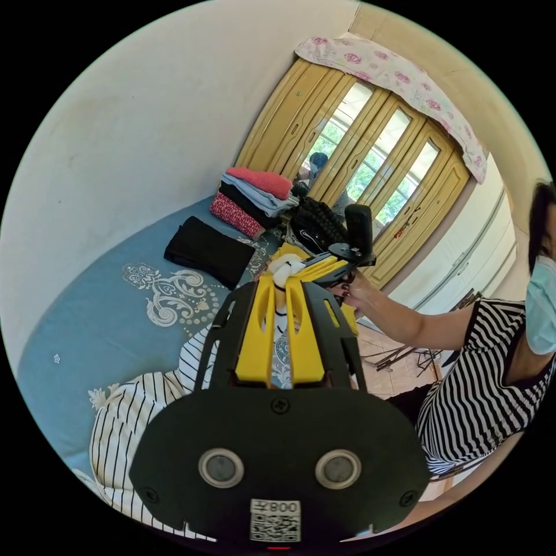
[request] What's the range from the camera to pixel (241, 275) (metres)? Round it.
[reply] 0.73 meters
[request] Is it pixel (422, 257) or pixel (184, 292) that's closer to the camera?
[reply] pixel (184, 292)
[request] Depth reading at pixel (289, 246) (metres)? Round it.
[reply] 0.83 meters
